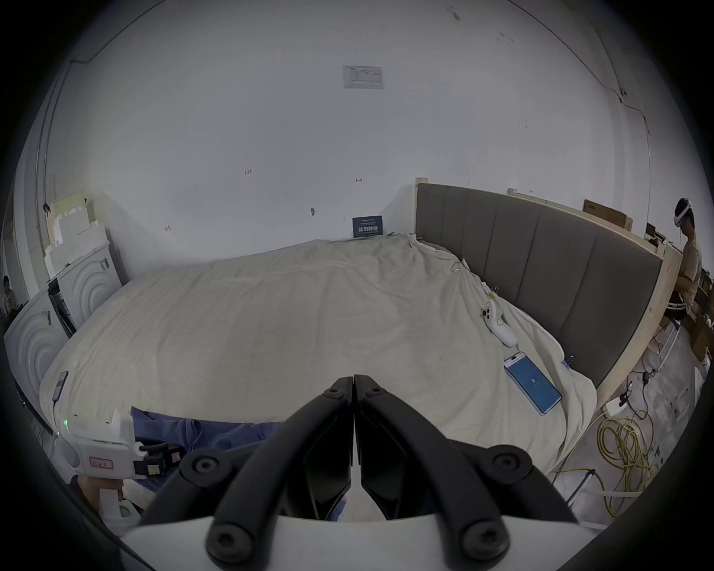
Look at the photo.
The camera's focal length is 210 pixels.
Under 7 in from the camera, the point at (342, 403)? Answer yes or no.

yes

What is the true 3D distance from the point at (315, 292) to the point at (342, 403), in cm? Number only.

59

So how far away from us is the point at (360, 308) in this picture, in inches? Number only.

22

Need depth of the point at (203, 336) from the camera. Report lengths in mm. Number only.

484

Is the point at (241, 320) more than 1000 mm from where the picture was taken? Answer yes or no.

no

